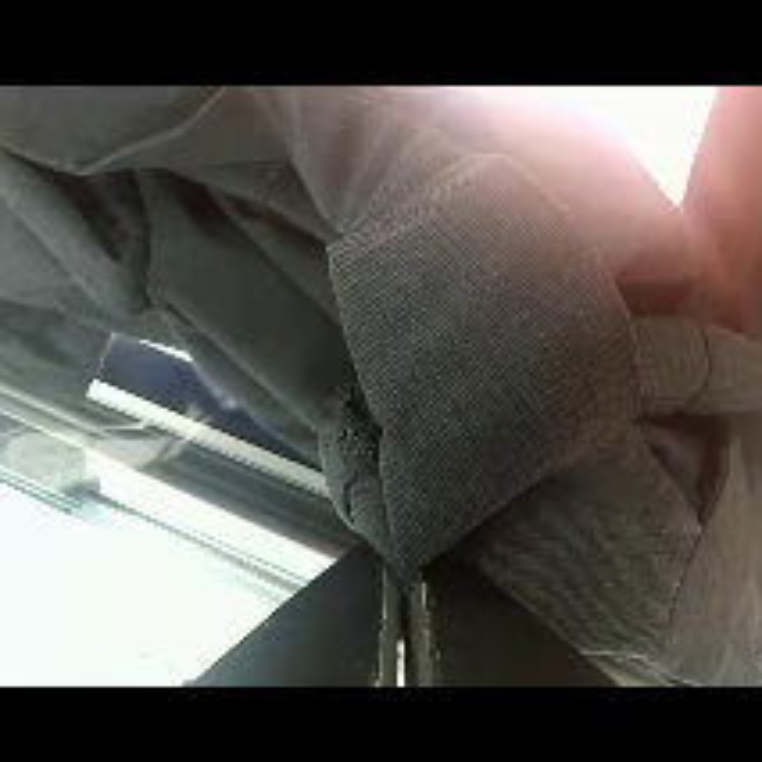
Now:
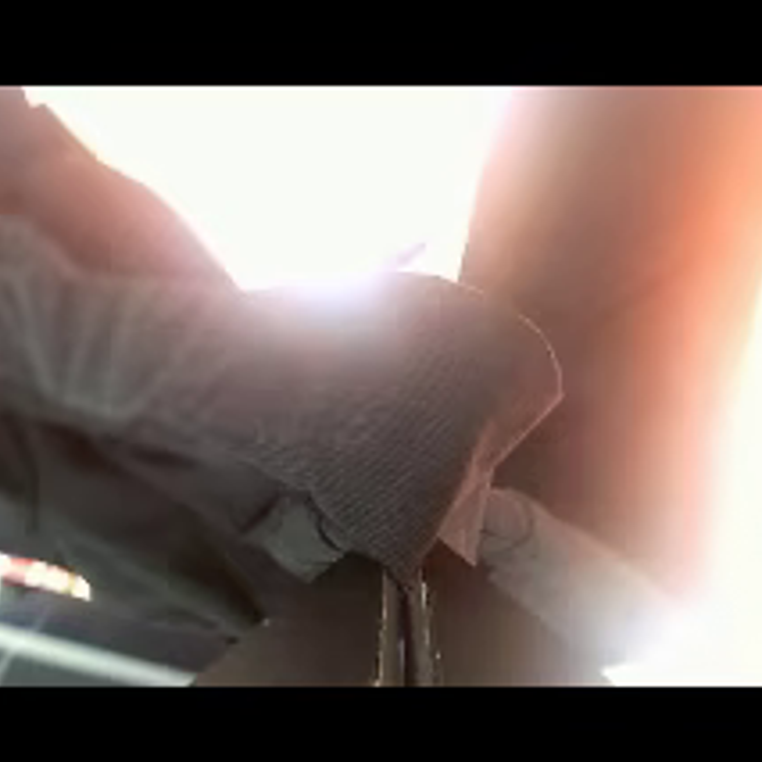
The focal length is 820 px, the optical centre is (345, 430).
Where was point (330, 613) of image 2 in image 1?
on the gripper
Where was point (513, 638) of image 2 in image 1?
on the gripper
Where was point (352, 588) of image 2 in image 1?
on the gripper
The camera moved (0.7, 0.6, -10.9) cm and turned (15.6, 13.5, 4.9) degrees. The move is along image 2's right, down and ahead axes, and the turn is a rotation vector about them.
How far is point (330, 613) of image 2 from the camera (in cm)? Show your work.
Match in image 1: it moves with the camera, so can't triangulate
Estimated depth ~ 12.2 cm
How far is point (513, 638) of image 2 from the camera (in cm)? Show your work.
Match in image 1: it moves with the camera, so can't triangulate
Estimated depth ~ 11.4 cm
